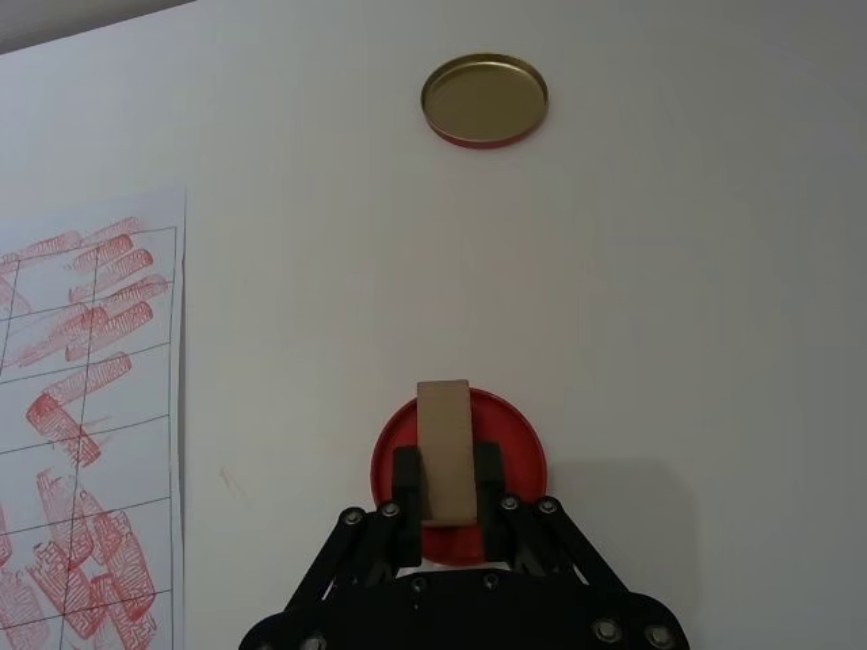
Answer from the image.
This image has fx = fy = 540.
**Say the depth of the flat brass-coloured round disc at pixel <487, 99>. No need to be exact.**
28 centimeters

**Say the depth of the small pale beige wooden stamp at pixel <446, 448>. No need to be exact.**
16 centimeters

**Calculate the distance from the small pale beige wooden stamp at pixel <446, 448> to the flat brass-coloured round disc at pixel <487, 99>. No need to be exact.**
20 centimeters

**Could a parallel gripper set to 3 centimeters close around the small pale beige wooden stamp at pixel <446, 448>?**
yes

